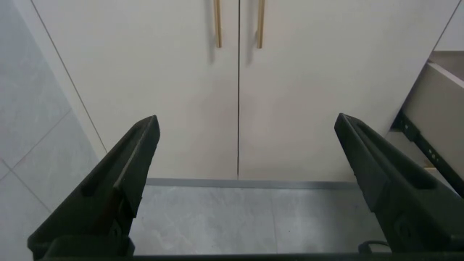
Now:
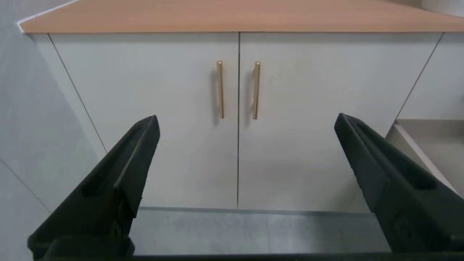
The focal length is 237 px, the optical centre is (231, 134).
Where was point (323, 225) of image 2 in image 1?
[335, 200]
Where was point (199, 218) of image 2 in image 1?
[195, 194]
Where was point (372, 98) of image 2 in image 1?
[405, 19]
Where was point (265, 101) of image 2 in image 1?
[272, 26]
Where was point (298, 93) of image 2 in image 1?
[313, 14]
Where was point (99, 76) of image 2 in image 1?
out of view
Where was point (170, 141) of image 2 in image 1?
[158, 87]
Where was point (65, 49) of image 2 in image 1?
out of view
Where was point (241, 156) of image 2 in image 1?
[242, 108]
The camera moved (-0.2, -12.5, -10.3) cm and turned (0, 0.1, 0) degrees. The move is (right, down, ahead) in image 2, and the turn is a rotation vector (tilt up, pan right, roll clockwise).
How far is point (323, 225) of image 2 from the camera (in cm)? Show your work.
Same point in image 1: (335, 200)
Lens distortion: small
Corrected for the turn = (335, 200) rotated by (0, -0.1, 0) degrees = (335, 200)
Disparity in y = 200 - 225 = -25 px
Pixels from centre = 200 - 134 = 66 px
Depth = (focal length · move down - pixels from centre · move ahead) / disparity = (237 · (-12.5) - 66 · (-10.3)) / (-25) = (-2962.5 - (-679.8)) / (-25) = -2282.7 / (-25) = 91.3 cm
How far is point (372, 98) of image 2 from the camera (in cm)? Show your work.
Same point in image 1: (405, 19)
Lens distortion: small
Corrected for the turn = (405, 19) rotated by (0, -0.1, 0) degrees = (404, 19)
Disparity in y = 19 - 98 = -79 px
Pixels from centre = 19 - 134 = -115 px
Depth = (focal length · move down - pixels from centre · move ahead) / disparity = (237 · (-12.5) - (-115) · (-10.3)) / (-79) = (-2962.5 - 1184.5) / (-79) = -4147 / (-79) = 52.5 cm
